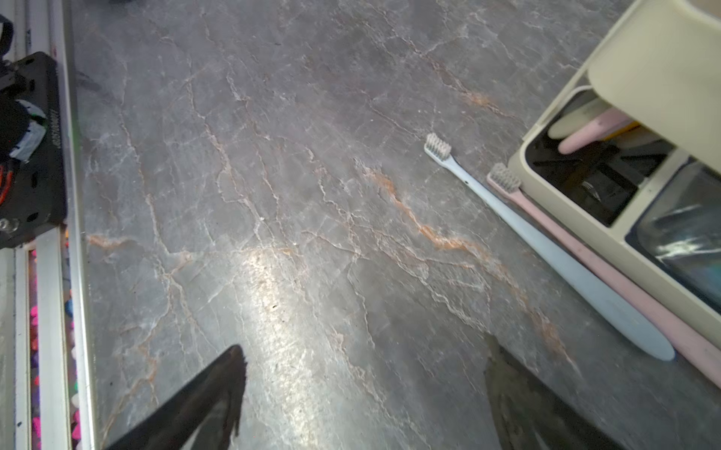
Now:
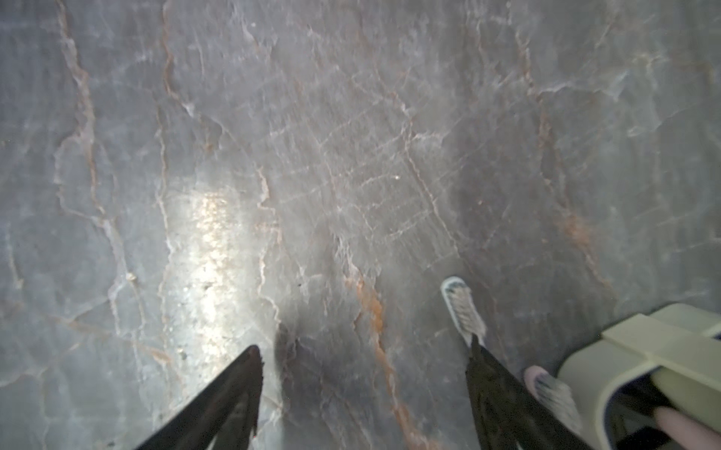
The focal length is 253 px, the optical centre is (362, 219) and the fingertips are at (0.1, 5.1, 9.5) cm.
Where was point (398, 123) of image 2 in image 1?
[363, 98]
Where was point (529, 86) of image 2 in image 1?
[419, 53]
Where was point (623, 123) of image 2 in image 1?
[477, 43]
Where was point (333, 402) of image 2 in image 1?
[383, 238]
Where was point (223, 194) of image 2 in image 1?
[293, 164]
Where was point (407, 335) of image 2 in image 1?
[410, 188]
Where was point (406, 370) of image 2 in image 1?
[417, 206]
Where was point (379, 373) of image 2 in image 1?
[402, 214]
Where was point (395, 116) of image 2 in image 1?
[360, 96]
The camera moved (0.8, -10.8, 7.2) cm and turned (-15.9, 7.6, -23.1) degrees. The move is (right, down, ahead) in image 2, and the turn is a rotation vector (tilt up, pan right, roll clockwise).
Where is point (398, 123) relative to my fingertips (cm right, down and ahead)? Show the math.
Same point in image 1: (363, 98)
Lens distortion: small, but non-square pixels can throw off triangulation
Depth by eye ≈ 11.0 cm
Right of the camera ≈ 1.6 cm
Down from the camera ≈ -3.9 cm
From the fingertips = (right, down, depth) − fingertips = (1.6, -3.9, 11.0) − (0.1, 5.1, 9.5) = (1.5, -9.0, 1.5) cm
Between the fingers? no
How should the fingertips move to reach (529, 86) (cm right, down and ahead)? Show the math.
Same point in image 1: (419, 53)
Lens distortion: small, but non-square pixels can throw off triangulation
Depth by eye ≈ 11.5 cm
Right of the camera ≈ 7.6 cm
Down from the camera ≈ -5.6 cm
From the fingertips = (right, down, depth) − fingertips = (7.6, -5.6, 11.5) − (0.1, 5.1, 9.5) = (7.5, -10.7, 2.0) cm
Between the fingers? no
